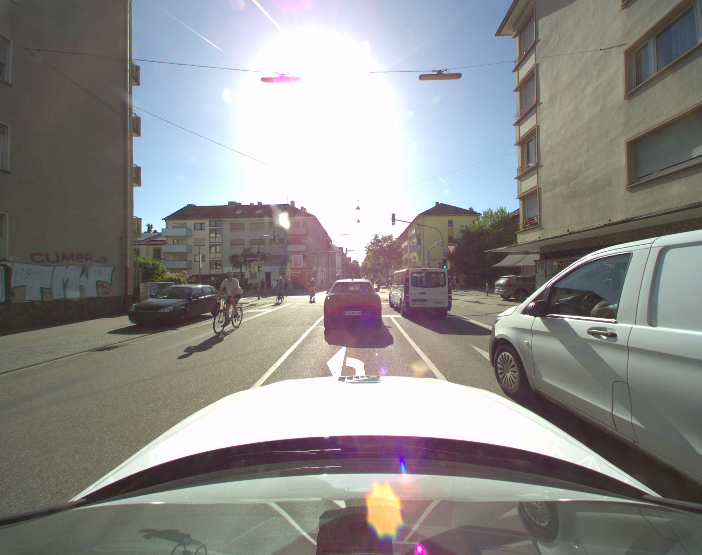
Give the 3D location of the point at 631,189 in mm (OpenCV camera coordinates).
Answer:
(8251, -2572, 7872)

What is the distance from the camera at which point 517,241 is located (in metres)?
13.3

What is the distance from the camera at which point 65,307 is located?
981 cm

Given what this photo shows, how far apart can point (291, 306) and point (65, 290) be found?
8972 mm

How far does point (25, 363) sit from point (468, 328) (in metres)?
10.5

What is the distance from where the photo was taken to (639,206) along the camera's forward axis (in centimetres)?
769

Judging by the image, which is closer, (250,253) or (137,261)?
(137,261)

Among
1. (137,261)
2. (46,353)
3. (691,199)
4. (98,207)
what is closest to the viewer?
(46,353)

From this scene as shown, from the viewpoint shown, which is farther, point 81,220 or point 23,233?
point 81,220

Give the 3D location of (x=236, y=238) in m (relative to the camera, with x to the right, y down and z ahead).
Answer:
(-20.65, -6.42, 45.38)

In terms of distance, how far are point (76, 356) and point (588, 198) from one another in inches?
606

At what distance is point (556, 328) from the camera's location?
262 cm

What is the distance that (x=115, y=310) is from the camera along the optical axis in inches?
466

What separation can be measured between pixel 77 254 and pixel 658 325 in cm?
1550

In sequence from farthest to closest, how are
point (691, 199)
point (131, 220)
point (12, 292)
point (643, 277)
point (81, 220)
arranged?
point (131, 220) > point (81, 220) > point (12, 292) > point (691, 199) > point (643, 277)

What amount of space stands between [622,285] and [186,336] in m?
8.88

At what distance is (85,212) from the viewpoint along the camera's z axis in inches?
416

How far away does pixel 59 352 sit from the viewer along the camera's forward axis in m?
6.02

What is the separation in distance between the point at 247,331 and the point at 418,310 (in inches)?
245

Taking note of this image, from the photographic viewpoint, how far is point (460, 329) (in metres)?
7.89

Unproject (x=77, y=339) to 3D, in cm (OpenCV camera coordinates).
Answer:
(-749, 170, 708)

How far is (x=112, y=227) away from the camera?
11682 millimetres

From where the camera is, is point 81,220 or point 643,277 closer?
point 643,277
